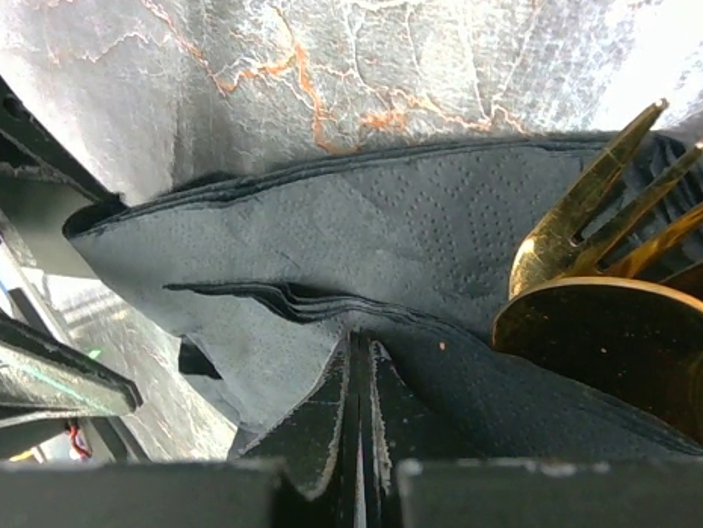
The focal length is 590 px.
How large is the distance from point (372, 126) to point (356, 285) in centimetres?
3.8

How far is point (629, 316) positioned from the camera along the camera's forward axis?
0.277ft

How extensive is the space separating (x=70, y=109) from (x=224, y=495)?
26.8cm

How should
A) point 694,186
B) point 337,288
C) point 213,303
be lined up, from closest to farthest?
point 694,186
point 337,288
point 213,303

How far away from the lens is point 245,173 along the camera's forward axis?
170mm

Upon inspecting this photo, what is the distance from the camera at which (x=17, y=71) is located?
0.983 ft

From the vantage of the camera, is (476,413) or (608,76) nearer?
(608,76)

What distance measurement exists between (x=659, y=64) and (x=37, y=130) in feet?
0.619

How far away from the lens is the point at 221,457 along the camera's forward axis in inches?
10.85

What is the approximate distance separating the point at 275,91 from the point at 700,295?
0.105 m

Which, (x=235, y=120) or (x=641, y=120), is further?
(x=235, y=120)

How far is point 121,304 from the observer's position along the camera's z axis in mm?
307

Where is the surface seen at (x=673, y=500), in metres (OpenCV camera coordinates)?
(0.018, 0.013, 0.032)

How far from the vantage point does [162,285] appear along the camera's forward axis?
190 millimetres

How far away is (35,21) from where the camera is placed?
0.833ft

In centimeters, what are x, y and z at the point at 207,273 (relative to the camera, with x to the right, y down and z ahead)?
(-4.2, 0.3, 17.6)

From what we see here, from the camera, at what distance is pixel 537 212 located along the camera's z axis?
10.0 cm

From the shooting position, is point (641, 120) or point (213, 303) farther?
point (213, 303)

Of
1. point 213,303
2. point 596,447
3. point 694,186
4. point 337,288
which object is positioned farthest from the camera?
point 213,303

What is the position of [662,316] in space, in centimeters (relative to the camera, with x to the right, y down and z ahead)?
(4.3, 0.7, 8.0)

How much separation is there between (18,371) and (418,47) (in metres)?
0.137

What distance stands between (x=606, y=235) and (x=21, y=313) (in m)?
0.527

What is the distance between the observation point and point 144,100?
20.3 cm
